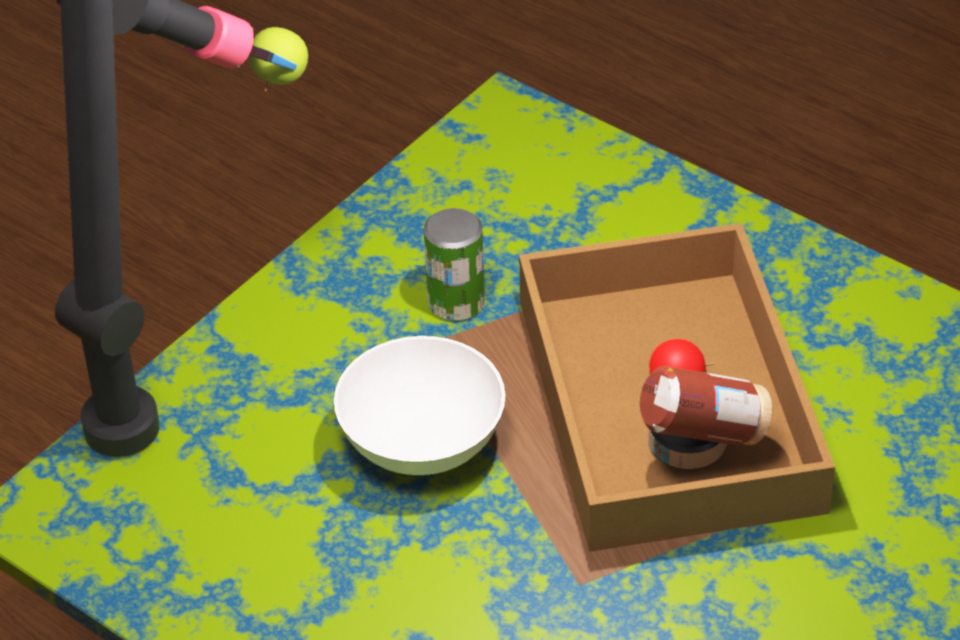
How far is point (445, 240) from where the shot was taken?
105.39 inches

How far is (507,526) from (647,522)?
0.498 feet

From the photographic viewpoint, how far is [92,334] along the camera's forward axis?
2.491 m

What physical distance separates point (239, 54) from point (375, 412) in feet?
1.410

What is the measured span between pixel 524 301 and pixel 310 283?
0.853 ft

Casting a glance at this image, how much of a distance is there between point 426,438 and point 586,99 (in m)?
1.639

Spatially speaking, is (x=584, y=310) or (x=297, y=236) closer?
(x=584, y=310)

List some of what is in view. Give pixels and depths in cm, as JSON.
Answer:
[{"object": "jar", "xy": [705, 406], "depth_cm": 249.1}]

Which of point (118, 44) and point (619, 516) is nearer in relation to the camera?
point (619, 516)

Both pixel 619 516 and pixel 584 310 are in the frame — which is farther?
pixel 584 310

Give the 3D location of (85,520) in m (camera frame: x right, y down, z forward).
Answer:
(-0.421, 0.214, 2.561)

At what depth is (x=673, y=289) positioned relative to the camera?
9.129ft

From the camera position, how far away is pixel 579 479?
2506 millimetres

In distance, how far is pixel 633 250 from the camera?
2739 mm

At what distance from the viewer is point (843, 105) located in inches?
162.80

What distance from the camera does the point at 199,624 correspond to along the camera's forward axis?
2458mm

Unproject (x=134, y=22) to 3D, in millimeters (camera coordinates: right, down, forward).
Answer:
(-341, -293, 2369)

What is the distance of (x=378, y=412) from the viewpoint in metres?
2.644
